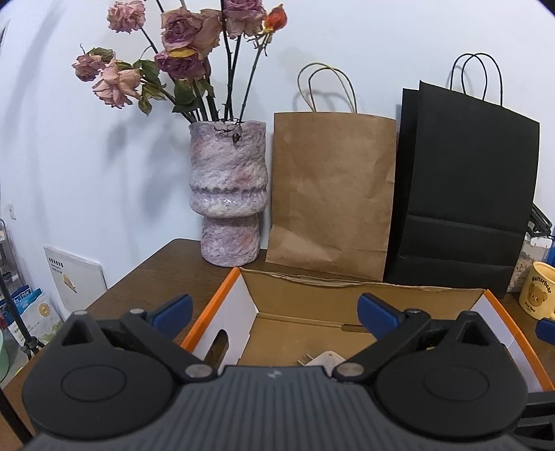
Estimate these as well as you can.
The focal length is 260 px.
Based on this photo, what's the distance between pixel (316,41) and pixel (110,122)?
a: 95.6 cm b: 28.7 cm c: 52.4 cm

c

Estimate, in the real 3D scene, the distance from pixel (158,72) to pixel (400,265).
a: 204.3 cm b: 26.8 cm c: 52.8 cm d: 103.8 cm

c

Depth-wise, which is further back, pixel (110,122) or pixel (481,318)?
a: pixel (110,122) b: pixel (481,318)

a

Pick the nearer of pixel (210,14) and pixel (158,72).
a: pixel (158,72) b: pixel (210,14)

b

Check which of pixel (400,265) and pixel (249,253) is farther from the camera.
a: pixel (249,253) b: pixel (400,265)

a

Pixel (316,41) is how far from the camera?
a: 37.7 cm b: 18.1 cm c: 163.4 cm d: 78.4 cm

a

